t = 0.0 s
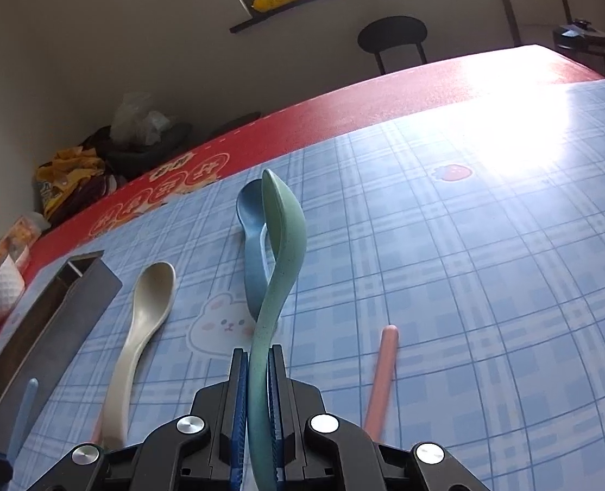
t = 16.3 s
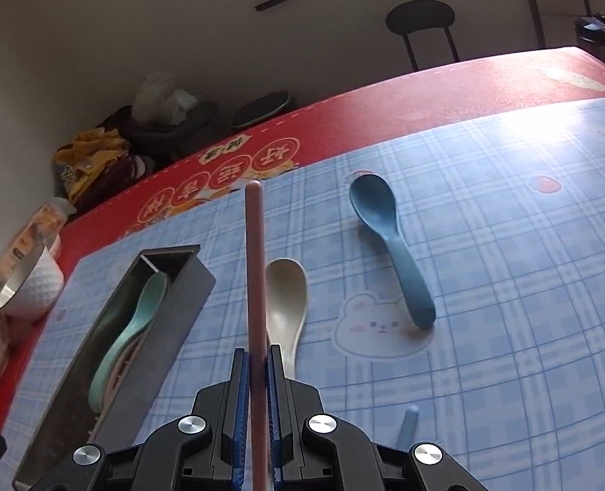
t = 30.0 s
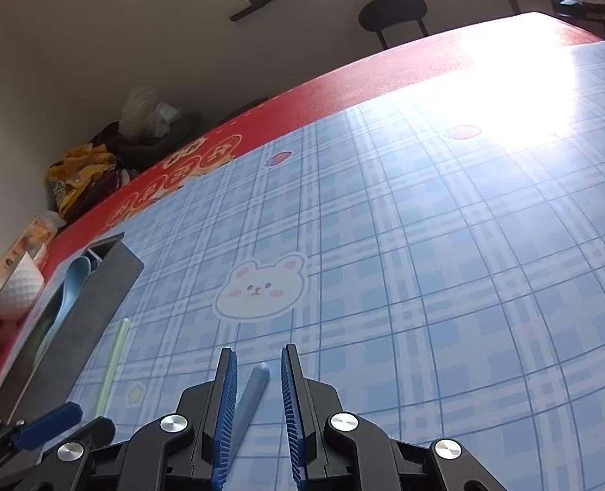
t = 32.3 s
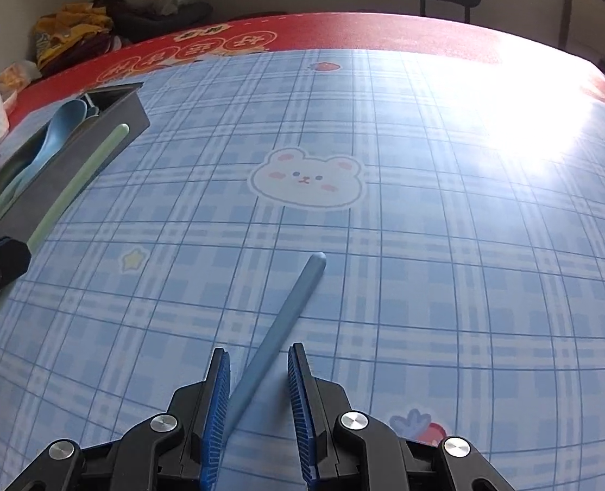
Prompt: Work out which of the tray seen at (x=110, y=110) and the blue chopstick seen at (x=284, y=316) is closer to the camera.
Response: Looks like the blue chopstick.

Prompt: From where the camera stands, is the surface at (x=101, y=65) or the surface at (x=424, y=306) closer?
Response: Closer: the surface at (x=424, y=306)

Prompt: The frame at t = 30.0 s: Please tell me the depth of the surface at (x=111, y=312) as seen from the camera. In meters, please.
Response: Roughly 0.268 m.

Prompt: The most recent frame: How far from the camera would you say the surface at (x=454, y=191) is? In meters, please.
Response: Roughly 0.177 m.

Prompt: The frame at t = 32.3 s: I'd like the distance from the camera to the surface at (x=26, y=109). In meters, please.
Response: Maybe 0.430 m.

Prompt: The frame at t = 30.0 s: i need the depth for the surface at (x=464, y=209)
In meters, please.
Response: About 0.172 m.

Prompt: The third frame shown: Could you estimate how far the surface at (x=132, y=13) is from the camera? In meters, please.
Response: Approximately 0.939 m.

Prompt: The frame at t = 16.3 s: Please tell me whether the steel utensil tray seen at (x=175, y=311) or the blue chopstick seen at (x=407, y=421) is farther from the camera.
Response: The steel utensil tray.

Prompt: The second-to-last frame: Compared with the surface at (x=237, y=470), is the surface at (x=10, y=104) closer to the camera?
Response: nope

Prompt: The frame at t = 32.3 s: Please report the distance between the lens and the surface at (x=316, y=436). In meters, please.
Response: Close to 0.073 m.

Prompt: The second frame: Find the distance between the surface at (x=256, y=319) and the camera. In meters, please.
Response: It's about 0.117 m away.

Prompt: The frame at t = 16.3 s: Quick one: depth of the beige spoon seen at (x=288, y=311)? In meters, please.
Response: Around 0.232 m.

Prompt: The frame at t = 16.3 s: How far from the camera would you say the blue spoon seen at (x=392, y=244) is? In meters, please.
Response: About 0.224 m.

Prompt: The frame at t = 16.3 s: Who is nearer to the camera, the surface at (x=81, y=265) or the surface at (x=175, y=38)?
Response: The surface at (x=81, y=265) is closest.

